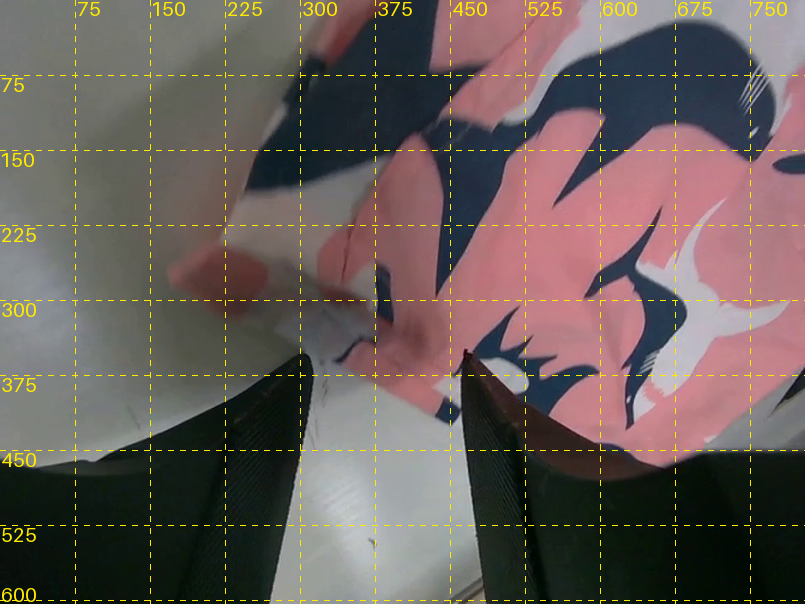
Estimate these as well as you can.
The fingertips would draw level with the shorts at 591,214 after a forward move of 5.5 cm.
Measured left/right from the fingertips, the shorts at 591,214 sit 7.3 cm to the right.
